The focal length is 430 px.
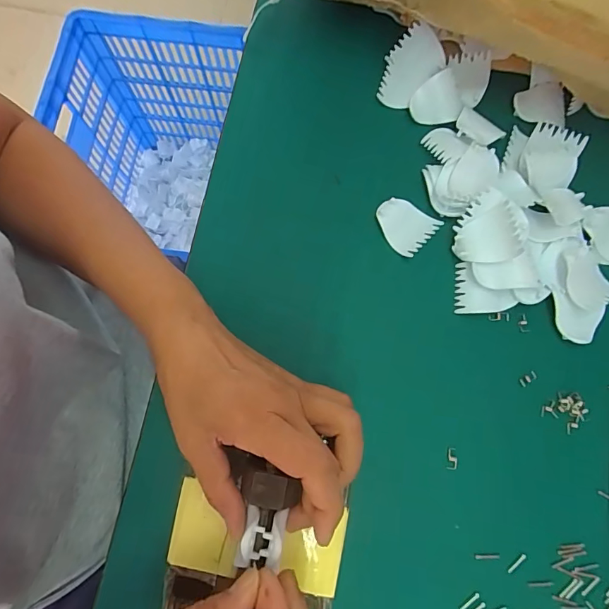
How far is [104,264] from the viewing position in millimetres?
286

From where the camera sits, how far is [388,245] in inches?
12.95

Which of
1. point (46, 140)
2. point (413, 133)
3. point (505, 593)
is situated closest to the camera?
point (505, 593)

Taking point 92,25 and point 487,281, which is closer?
point 487,281

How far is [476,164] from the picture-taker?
12.86 inches

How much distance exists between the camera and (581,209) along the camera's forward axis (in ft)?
1.053

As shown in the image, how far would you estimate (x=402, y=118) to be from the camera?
359 millimetres

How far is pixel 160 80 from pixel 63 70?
18.3 cm

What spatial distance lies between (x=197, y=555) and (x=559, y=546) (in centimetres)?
23.5

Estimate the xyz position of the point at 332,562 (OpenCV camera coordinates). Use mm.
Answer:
(17, 162, 267)

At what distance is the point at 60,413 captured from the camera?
0.302m

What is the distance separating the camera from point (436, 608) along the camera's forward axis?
271mm

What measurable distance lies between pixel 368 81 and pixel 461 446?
0.297 meters

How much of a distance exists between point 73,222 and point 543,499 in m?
0.368

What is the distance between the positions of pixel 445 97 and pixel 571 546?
1.116ft

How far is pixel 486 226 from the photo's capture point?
30.7 cm

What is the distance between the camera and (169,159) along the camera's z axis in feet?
3.587

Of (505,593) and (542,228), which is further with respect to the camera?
(542,228)

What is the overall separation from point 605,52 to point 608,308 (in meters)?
0.167

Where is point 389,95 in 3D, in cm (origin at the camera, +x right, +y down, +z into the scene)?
(7.1, -17.4, 35.6)

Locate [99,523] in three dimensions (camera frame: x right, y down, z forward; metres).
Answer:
(-0.166, 0.178, 0.345)

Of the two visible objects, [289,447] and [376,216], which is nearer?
[289,447]

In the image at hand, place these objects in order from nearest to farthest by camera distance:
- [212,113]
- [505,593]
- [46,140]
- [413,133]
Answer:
[505,593] → [46,140] → [413,133] → [212,113]
